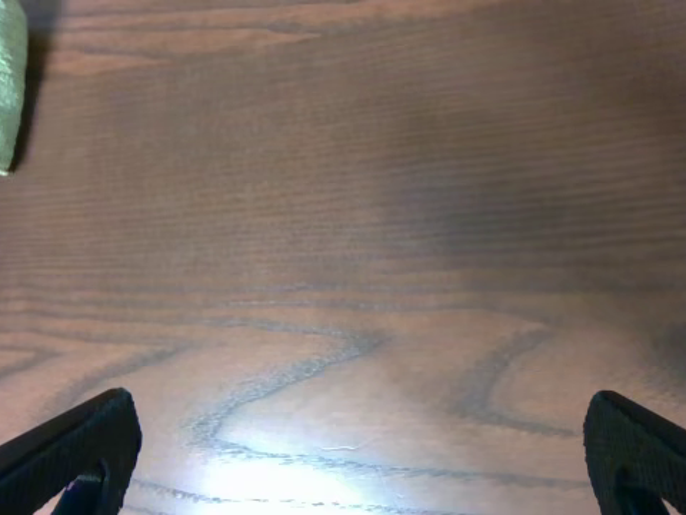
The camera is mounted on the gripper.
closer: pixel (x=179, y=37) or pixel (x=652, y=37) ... pixel (x=652, y=37)
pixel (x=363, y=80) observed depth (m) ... 0.265
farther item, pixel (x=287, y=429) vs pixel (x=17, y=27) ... pixel (x=17, y=27)
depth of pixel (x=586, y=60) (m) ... 0.242
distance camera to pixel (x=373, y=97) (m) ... 0.262
